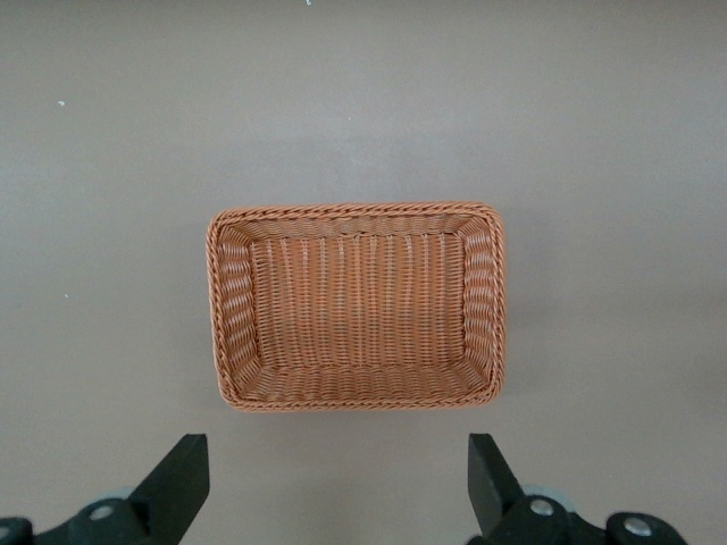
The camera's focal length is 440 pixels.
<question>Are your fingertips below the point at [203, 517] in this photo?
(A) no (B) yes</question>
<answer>A</answer>
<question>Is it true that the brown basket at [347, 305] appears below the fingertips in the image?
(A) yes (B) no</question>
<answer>B</answer>
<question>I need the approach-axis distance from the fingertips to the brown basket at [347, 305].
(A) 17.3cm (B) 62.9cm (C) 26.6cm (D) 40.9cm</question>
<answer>D</answer>
